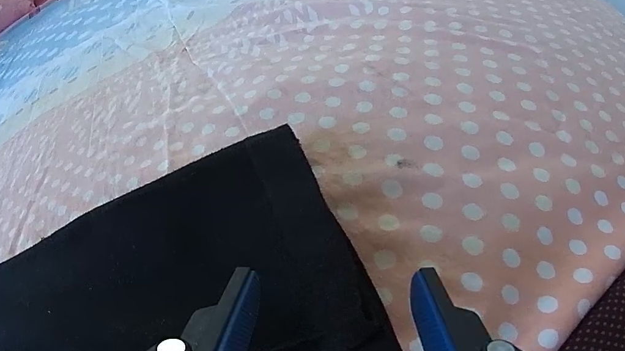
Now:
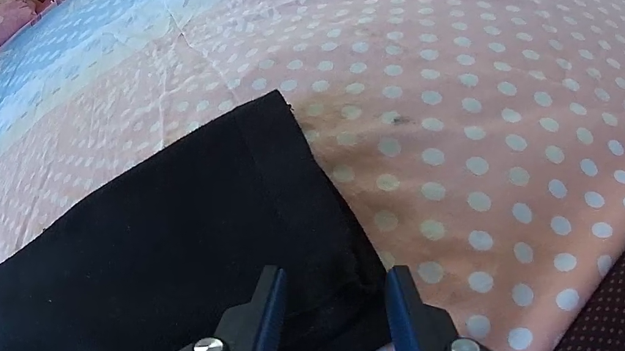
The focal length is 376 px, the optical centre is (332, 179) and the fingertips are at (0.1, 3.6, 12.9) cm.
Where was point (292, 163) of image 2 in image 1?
[299, 197]
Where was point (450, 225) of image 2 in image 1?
[445, 266]
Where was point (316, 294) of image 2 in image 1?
[319, 323]
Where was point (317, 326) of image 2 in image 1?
out of view
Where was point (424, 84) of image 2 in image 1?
[427, 128]
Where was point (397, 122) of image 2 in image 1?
[400, 165]
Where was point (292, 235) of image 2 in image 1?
[299, 269]
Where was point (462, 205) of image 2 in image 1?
[456, 248]
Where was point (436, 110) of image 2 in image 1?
[438, 156]
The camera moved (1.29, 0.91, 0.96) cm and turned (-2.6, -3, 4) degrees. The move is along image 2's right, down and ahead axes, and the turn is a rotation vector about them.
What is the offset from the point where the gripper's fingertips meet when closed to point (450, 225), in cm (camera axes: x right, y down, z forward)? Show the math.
Match in image 1: (445, 266)
Lens distortion: too large to triangulate
Depth ≈ 15.3 cm
Right of the camera ≈ 5.0 cm
Down from the camera ≈ 2.0 cm
Offset = (right, down, depth) - fingertips = (5.0, 2.0, 15.3) - (0.1, 3.6, 12.9) = (4.9, -1.6, 2.4) cm
Between the fingers? no
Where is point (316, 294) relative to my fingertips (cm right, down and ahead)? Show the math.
Match in image 1: (319, 323)
Lens distortion: small
Without the rotation = (319, 323) rotated by (2.6, 3, -4) degrees = (348, 304)
Shift in x = 348 - 316 = 32 px
Pixels from centre = 348 - 332 = 16 px
Depth = (focal length × move right - pixels from centre × move ahead) / shift = (376 × 1.29 - 16 × 0.96) / 32 = (485.04 - 15.36) / 32 = 469.68 / 32 = 14.7 cm
Right of the camera ≈ -0.6 cm
Down from the camera ≈ 4.7 cm
Offset = (right, down, depth) - fingertips = (-0.6, 4.7, 14.7) - (0.1, 3.6, 12.9) = (-0.7, 1.1, 1.8) cm
Between the fingers? maybe
